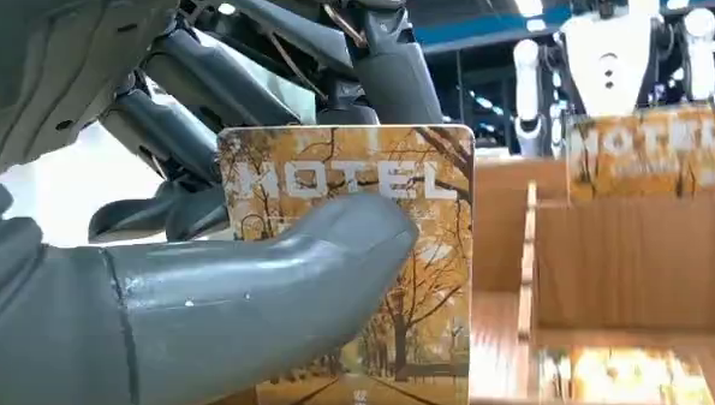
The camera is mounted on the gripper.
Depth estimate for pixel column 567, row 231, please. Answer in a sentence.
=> The picture puts pixel column 567, row 231 at a depth of 155 mm.
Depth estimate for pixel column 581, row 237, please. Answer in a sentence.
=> The picture puts pixel column 581, row 237 at a depth of 155 mm.
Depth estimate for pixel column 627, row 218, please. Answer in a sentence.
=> The picture puts pixel column 627, row 218 at a depth of 149 mm.
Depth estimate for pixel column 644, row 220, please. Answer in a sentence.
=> The picture puts pixel column 644, row 220 at a depth of 148 mm.
